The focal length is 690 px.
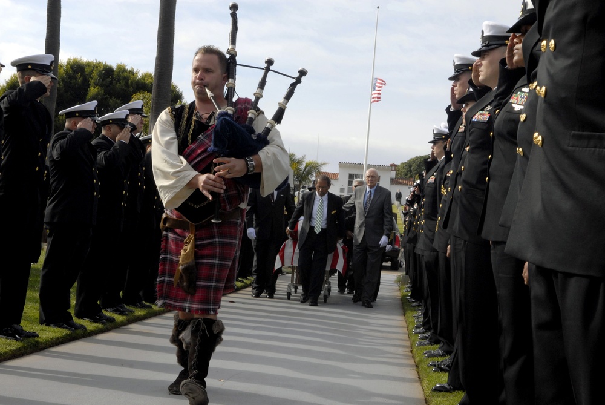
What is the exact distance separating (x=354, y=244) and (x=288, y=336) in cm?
501

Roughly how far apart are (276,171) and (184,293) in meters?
1.06

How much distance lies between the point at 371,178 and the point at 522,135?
9866 mm

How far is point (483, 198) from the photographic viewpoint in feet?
15.4

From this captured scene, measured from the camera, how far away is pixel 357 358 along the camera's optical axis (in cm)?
717

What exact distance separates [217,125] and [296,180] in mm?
43661

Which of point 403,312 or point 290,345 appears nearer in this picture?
point 290,345

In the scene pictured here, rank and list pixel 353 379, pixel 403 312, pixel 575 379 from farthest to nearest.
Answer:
1. pixel 403 312
2. pixel 353 379
3. pixel 575 379

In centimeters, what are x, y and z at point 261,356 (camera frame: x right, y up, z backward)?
(-40, -151, -681)

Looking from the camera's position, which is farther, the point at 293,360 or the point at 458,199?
the point at 293,360

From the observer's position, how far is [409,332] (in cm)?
948

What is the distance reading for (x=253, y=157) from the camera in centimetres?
474

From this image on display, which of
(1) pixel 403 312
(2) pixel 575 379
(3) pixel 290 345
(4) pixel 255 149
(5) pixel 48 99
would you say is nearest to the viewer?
(2) pixel 575 379

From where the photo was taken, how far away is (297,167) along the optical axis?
154 feet

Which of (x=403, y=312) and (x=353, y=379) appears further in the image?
(x=403, y=312)

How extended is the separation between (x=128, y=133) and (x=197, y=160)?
3.99m

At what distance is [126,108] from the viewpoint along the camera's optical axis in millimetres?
9328

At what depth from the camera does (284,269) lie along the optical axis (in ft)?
63.5

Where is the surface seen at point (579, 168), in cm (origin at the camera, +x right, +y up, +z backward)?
(96, 12, -242)

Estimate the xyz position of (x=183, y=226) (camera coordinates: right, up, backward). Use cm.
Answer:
(-84, -17, -488)

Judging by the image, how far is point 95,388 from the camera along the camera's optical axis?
16.6 ft

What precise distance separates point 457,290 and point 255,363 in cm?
240

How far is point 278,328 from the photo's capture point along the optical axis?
8.83m
